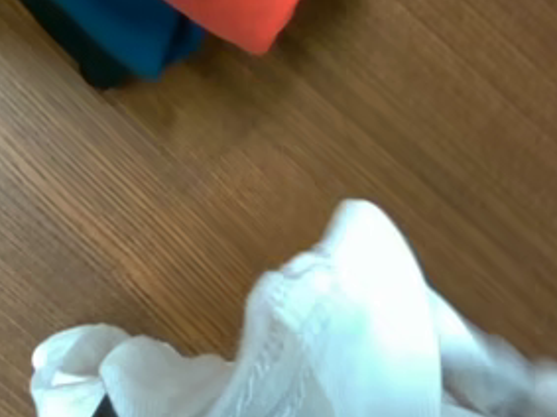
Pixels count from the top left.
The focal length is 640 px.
1. How far does the camera sit from point <463, 235> (centimeters)? Just the number.
34.3
2. How far does the camera sit from point <372, 93> (centimeters)? Just the number.
33.4
3. How far does the camera sit from point <266, 6> (centimeters)? Just the number.
23.4
